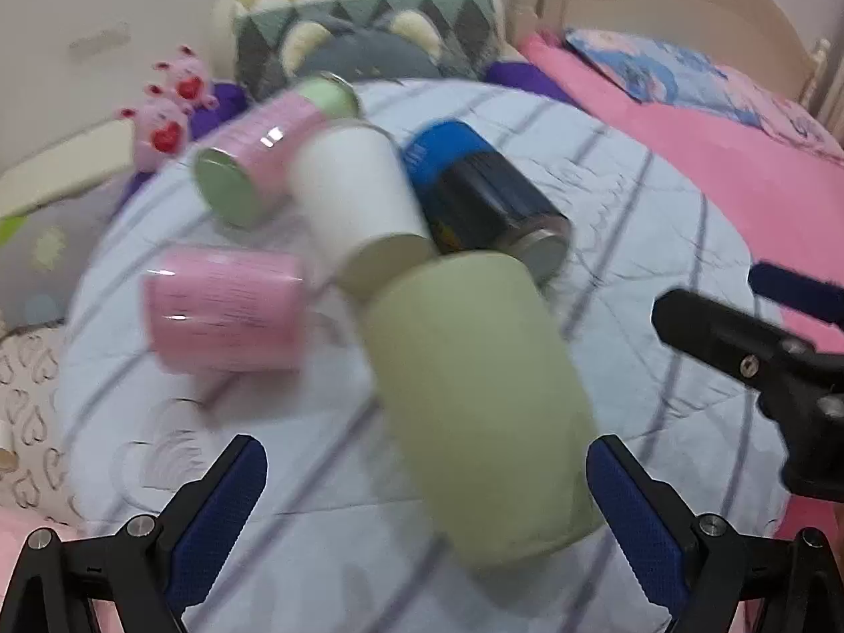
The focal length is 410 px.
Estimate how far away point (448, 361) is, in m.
0.135
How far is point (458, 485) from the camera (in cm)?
12.7
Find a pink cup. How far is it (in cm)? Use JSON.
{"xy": [226, 312], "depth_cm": 15.6}
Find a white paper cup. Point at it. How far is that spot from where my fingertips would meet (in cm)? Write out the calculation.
Where the fingertips would meet: at (422, 431), depth ≈ 13.1 cm
White paper cup: at (360, 205), depth ≈ 19.6 cm
Forward = object depth - fingertip depth = 19.6 - 13.1 = 6.5 cm
Right of the fingertips ≈ -3.1 cm
Down from the fingertips ≈ -9.3 cm
Distance = sqrt(forward^2 + right^2 + down^2) = sqrt(6.5^2 + (-3.1)^2 + (-9.3)^2) = 11.8 cm
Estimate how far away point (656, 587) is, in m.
0.064
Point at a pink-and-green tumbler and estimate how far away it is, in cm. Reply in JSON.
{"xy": [273, 152], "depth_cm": 23.2}
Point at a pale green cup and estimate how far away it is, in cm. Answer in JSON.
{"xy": [480, 406], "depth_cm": 12.8}
